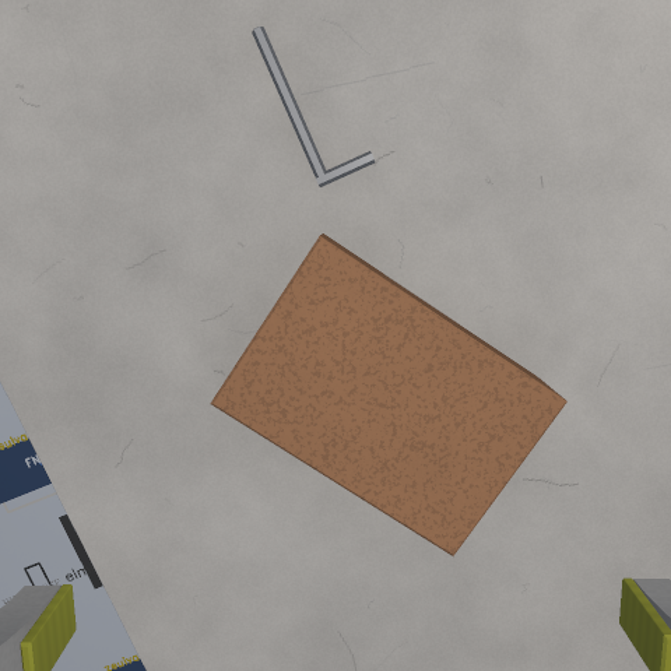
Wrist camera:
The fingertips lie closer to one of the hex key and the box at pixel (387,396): the box.
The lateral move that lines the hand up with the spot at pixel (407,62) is 0.7 in right.
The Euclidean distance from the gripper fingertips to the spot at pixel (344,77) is 6.0 in.
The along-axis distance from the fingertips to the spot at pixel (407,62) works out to 4.3 in.
